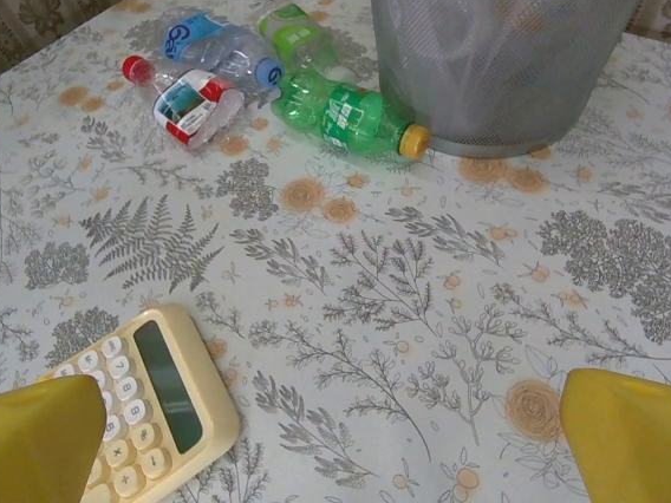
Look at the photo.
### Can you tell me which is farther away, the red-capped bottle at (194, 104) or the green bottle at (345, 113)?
the red-capped bottle

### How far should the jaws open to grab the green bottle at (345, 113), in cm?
~5.6 centimetres

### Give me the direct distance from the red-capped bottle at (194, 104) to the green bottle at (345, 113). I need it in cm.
~17.1 centimetres

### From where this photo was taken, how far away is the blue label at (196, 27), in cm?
~55.1 centimetres

